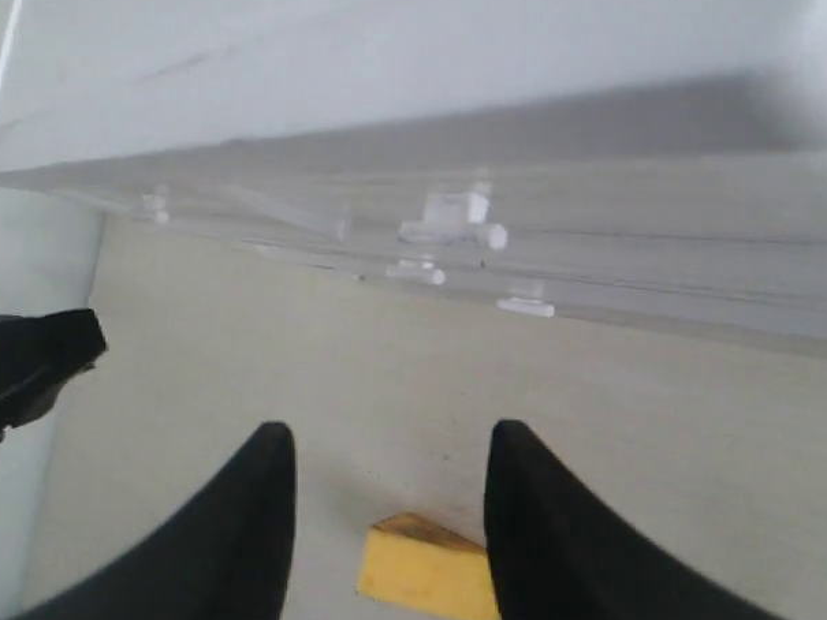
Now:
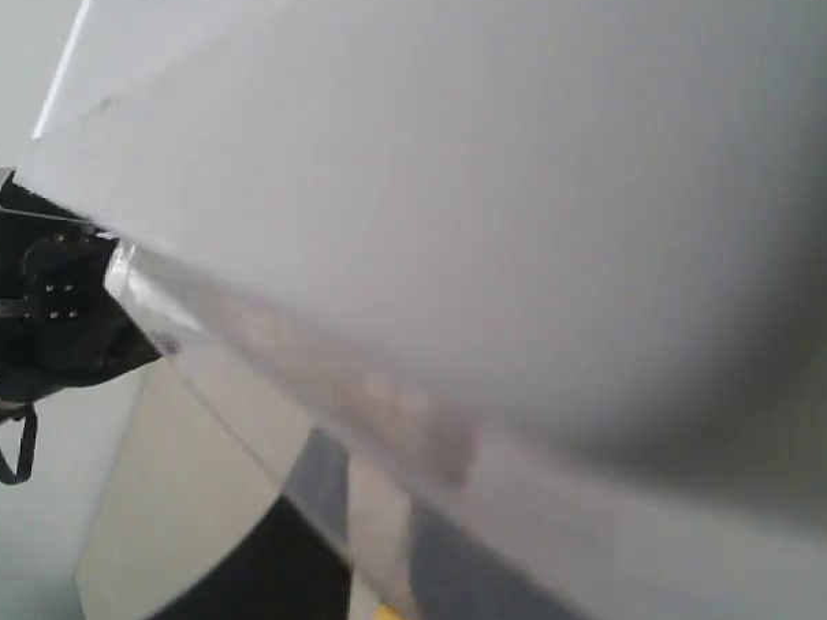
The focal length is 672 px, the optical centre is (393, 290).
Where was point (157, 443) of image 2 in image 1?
[86, 447]
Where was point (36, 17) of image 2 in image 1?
out of view
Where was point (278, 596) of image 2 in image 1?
on the gripper
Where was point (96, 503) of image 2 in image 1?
[20, 521]
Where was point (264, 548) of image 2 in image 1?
on the gripper
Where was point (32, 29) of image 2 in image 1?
out of view
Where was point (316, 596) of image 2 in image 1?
on the gripper
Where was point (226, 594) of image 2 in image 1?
on the gripper
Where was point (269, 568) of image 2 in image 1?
on the gripper
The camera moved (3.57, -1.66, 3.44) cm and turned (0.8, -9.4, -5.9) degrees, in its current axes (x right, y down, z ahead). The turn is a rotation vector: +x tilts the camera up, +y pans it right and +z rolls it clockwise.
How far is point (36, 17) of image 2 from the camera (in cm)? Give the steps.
Same point in image 1: out of view, so can't triangulate
Depth by eye ≈ 75.3 cm
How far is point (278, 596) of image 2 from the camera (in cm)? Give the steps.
Same point in image 1: it moves with the camera, so can't triangulate
Depth by eye ≈ 6.7 cm
